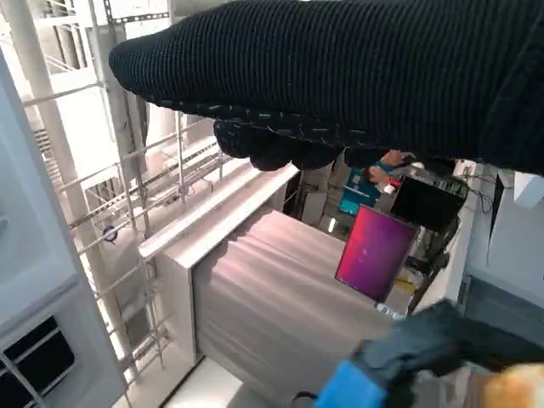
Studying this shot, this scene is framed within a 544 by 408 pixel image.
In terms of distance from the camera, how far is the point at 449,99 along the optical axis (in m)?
0.061

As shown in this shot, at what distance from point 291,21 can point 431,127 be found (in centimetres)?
3.5

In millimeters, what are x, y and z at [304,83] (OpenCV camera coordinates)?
(7, -25, 71)

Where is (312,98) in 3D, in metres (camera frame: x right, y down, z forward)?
(0.009, -0.022, 0.072)

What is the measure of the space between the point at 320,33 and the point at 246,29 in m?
0.016

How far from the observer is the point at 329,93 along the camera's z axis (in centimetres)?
7.0

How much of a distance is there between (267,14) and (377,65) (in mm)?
26

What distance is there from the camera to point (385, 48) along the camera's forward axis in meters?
0.064

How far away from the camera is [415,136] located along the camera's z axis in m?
0.067

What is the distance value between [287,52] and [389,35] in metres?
0.020

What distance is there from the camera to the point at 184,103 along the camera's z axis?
8.5cm

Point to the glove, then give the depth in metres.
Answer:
[357, 76], 0.067 metres

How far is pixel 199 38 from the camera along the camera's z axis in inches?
3.05

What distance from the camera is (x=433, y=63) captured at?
6.1 cm

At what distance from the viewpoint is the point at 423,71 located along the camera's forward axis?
0.204ft
